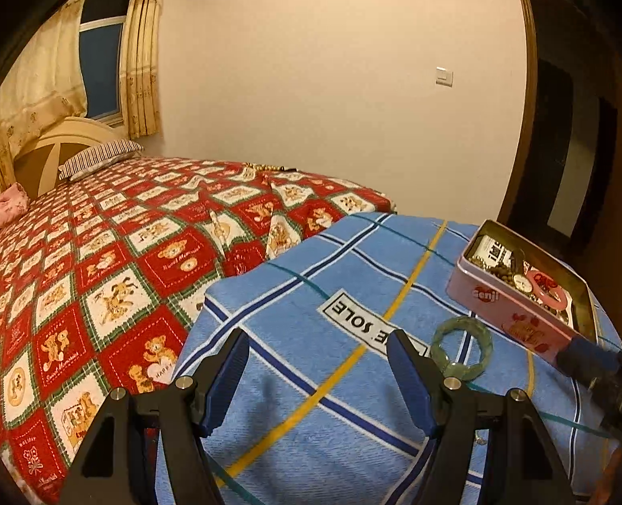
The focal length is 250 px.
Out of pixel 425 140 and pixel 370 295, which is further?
pixel 425 140

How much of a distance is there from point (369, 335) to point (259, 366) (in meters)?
0.090

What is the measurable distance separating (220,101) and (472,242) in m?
2.060

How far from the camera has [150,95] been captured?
1.303 metres

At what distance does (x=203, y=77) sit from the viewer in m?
1.573

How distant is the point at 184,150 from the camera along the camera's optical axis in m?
1.906

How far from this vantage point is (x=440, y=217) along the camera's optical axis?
124.7cm

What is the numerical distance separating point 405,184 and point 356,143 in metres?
0.362

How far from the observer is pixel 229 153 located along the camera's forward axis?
184.8 cm

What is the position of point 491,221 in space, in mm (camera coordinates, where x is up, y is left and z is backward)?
(49, -255, -279)

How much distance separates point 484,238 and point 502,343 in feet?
0.593

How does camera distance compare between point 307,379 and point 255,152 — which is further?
point 255,152

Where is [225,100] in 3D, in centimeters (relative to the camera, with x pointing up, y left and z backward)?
(121.4, 67.5, -159.7)

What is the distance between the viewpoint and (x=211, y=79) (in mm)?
1551

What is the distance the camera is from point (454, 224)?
1.134ft

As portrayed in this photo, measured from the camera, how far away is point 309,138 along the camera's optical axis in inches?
56.75

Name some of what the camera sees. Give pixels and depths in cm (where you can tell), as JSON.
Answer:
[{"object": "green bangle", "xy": [461, 349]}, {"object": "blue cloth", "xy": [314, 313], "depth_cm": 19.0}, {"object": "tin", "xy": [514, 309], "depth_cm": 16.8}]

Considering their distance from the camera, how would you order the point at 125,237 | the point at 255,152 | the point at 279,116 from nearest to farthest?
the point at 125,237 < the point at 279,116 < the point at 255,152
